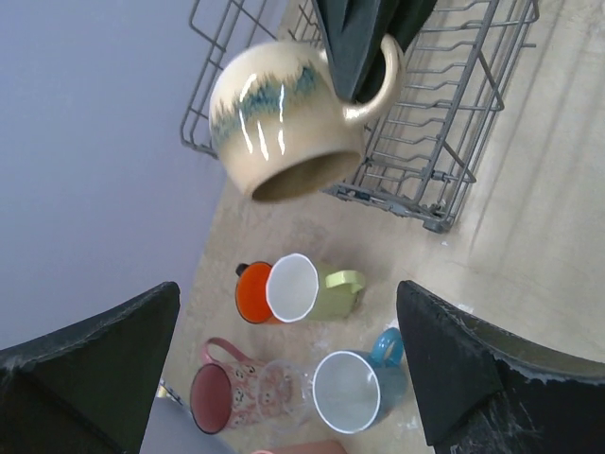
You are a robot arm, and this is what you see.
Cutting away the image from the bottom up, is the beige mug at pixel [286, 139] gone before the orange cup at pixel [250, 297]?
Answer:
No
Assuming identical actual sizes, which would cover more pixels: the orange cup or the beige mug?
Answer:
The beige mug
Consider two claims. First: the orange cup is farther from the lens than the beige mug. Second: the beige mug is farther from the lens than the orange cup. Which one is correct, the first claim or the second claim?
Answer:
The first claim
